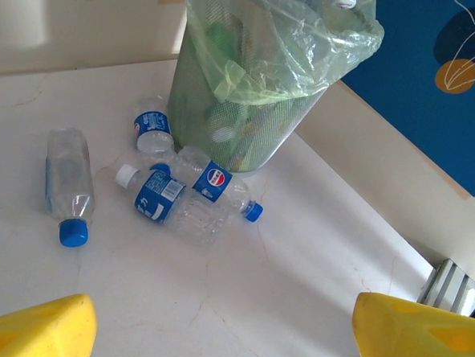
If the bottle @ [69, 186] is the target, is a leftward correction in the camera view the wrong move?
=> No
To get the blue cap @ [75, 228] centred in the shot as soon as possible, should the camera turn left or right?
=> Left
